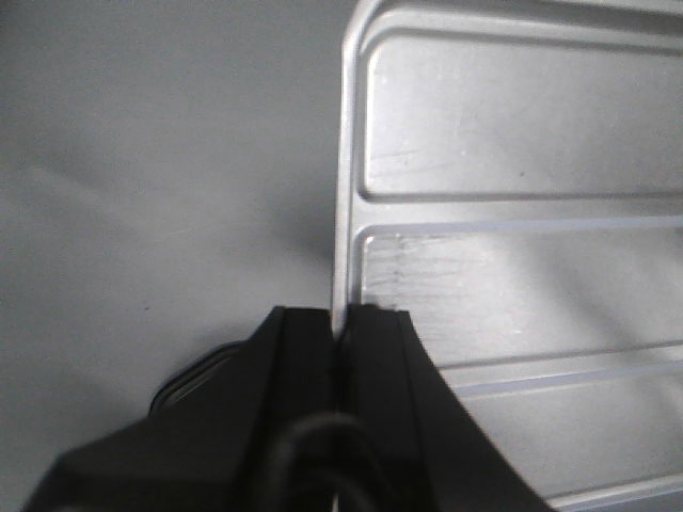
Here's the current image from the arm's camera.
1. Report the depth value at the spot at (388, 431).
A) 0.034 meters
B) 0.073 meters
B
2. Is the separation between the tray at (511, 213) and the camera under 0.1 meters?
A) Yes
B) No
B
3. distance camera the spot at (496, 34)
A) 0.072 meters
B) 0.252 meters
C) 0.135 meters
C
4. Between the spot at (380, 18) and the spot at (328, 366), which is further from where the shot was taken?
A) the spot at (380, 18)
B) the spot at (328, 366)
A
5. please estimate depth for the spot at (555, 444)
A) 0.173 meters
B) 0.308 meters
A
